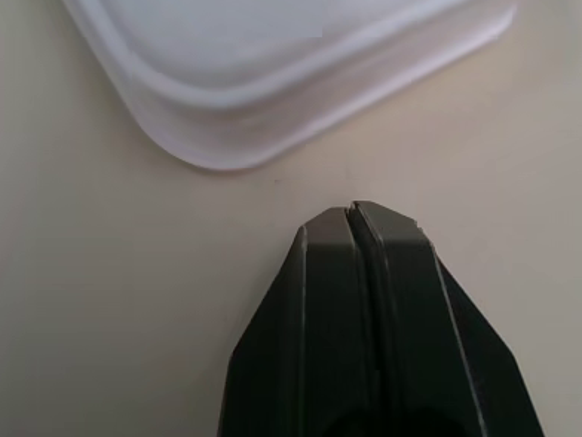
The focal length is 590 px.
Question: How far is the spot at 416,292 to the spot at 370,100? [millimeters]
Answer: 55 millimeters.

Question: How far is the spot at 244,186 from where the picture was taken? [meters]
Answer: 0.101 meters.

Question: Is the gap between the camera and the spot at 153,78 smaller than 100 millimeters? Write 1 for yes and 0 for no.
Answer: 1

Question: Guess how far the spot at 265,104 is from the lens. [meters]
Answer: 0.085 meters.

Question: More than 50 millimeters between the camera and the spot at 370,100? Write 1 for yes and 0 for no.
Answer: 1

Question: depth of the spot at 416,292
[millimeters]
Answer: 66 millimeters.

